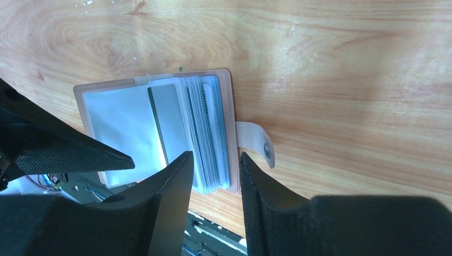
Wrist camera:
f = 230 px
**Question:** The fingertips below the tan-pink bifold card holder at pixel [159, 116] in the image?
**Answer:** yes

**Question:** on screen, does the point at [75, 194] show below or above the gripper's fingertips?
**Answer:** below

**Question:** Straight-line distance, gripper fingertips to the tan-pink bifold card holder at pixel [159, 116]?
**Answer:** around 8.4 cm

